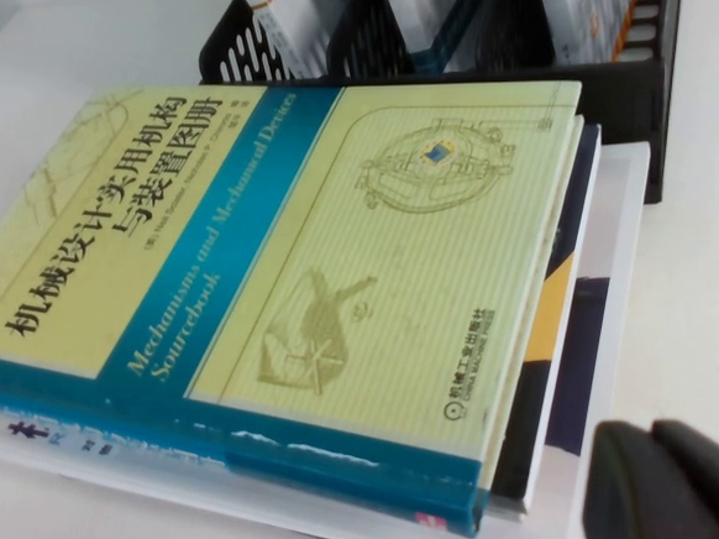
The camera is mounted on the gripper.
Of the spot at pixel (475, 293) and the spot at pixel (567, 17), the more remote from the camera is the spot at pixel (567, 17).
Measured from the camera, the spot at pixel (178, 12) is 640 millimetres away.
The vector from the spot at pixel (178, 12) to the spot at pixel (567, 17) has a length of 369 millimetres.
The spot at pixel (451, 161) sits 312 millimetres from the camera.
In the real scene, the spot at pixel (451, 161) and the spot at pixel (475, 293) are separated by 69 millimetres, point to point.
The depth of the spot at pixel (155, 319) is 296 millimetres.
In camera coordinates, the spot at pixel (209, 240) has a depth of 315 millimetres.
